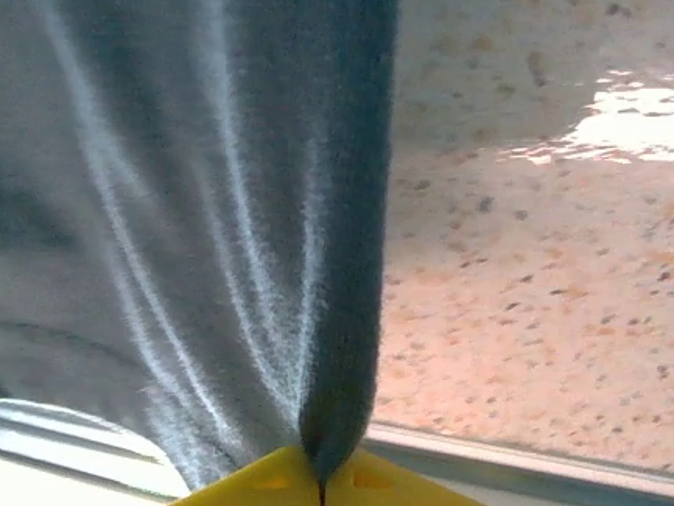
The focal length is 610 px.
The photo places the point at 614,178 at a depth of 0.116 m.
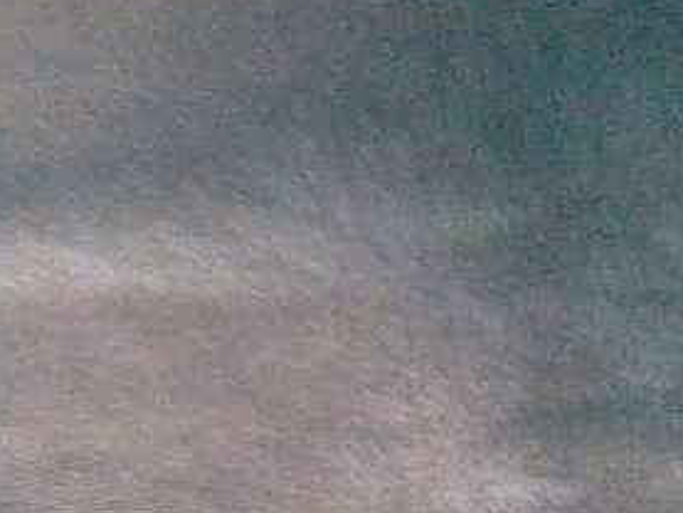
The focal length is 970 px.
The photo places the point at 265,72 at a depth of 0.117 m.
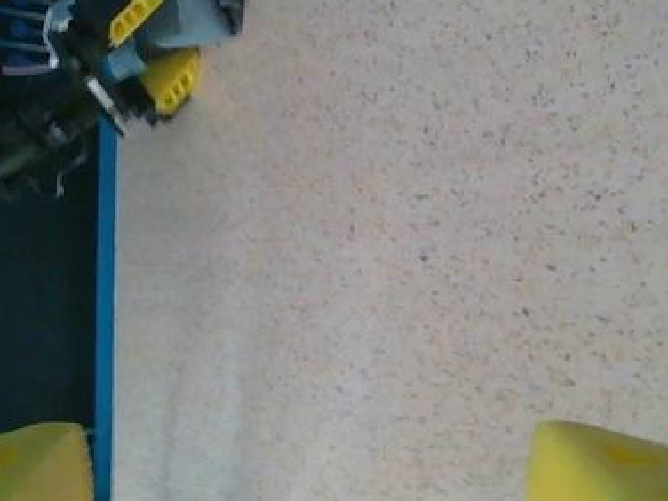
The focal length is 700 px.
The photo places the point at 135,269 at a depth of 0.711 m.
